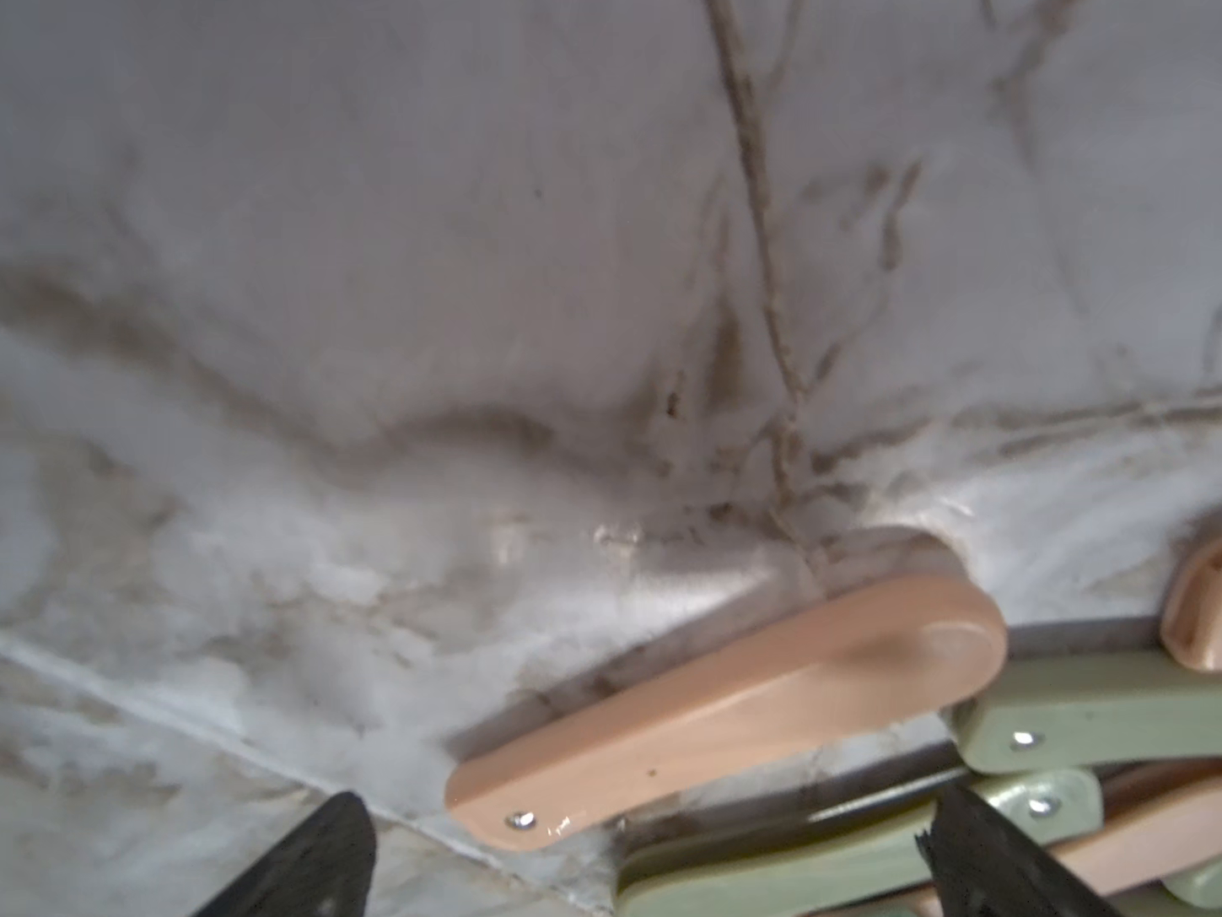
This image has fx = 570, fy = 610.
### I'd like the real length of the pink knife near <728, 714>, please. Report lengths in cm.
9.8

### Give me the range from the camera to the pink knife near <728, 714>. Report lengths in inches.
3.6

